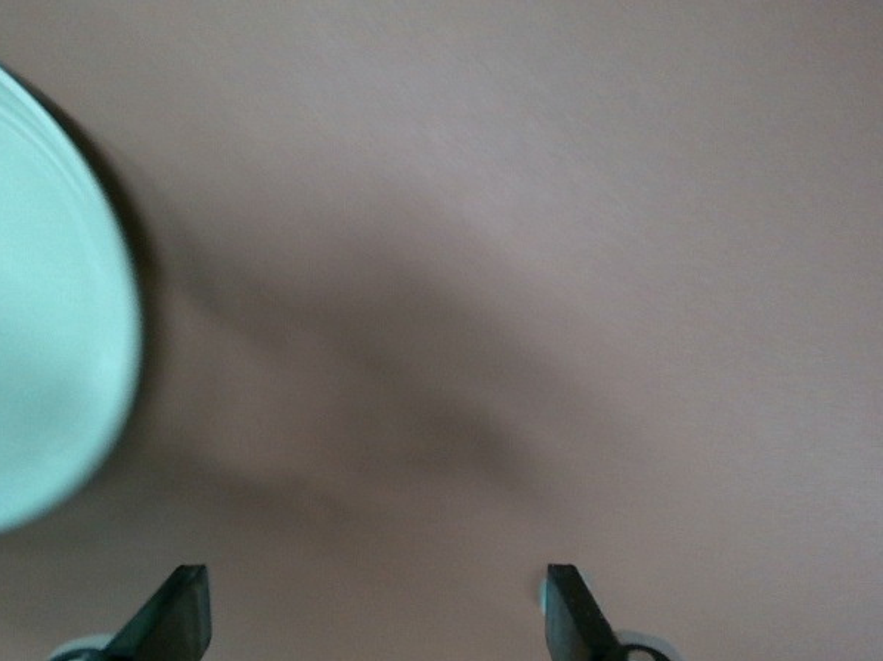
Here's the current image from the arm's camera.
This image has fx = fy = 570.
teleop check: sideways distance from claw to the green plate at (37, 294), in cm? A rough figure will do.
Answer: Maybe 14 centimetres left.
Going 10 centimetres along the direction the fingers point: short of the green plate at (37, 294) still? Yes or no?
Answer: no
